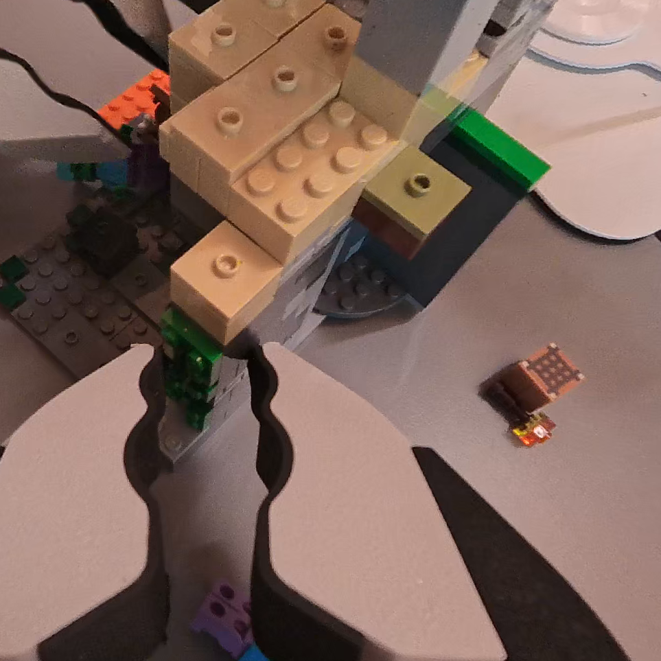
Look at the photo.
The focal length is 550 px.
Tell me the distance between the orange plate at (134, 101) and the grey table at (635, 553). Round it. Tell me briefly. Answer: Best guess: 25 cm.
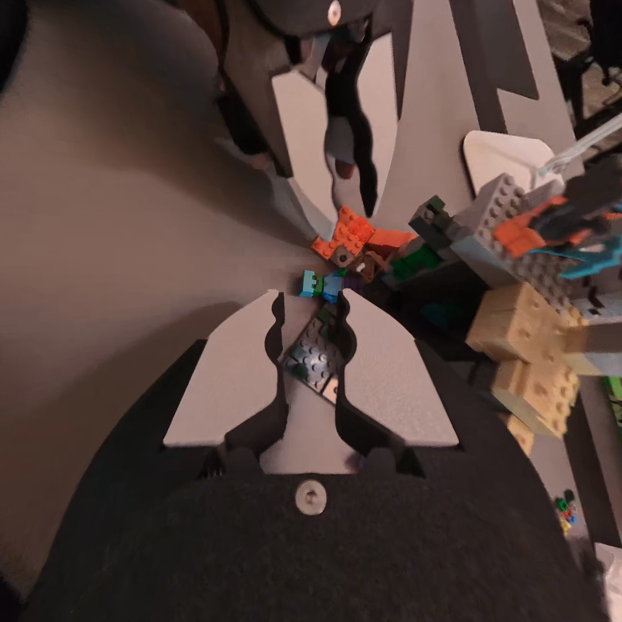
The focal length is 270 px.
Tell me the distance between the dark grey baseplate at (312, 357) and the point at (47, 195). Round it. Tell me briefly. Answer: Best guess: 18 cm.
